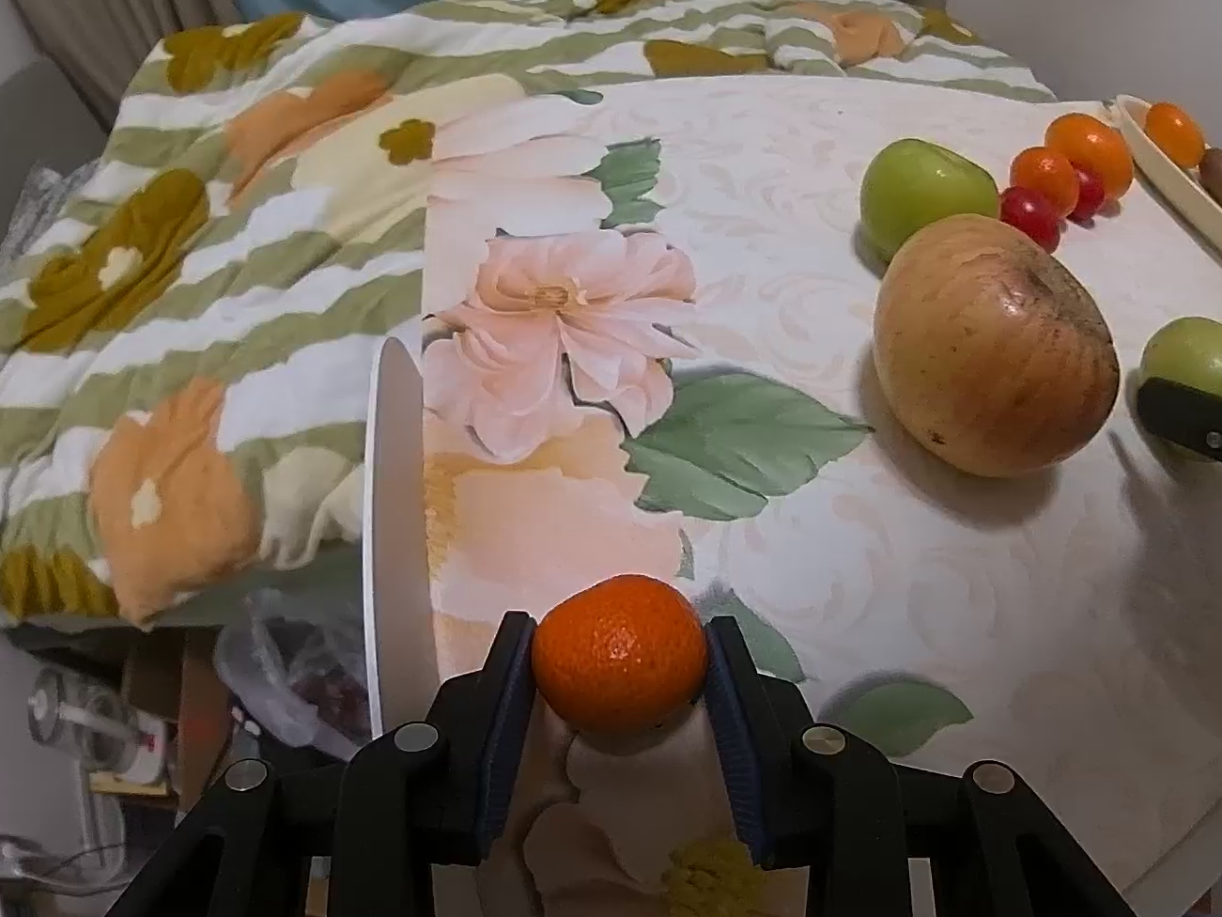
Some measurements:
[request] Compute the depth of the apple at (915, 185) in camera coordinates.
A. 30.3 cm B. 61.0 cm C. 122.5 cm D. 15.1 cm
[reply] D. 15.1 cm
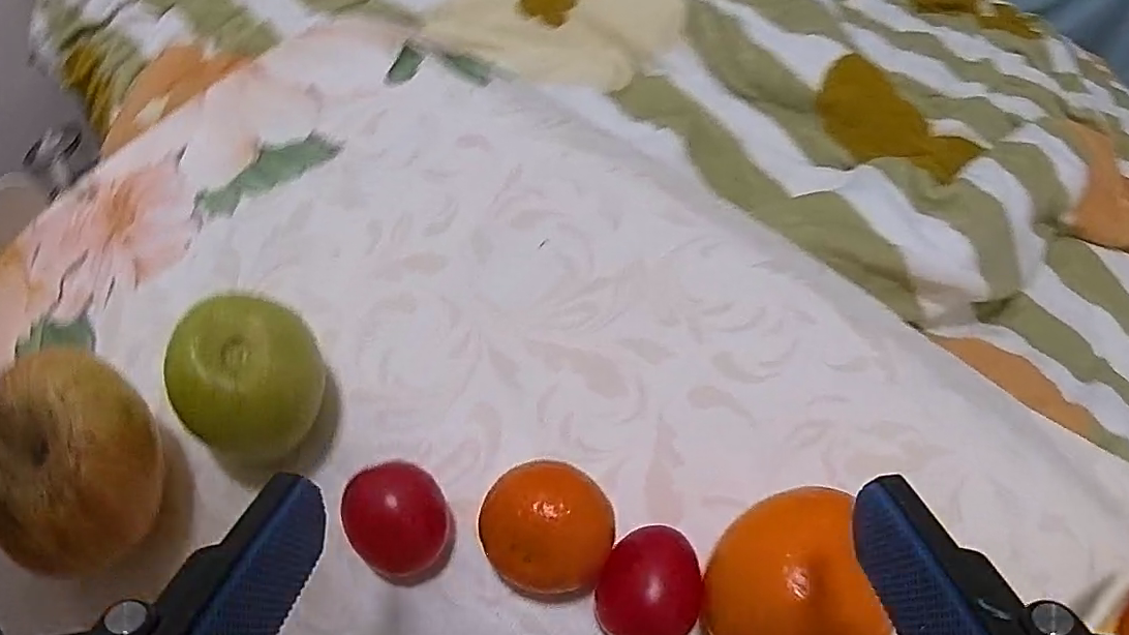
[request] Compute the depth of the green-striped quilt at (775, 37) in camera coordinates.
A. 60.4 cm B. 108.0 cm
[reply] A. 60.4 cm
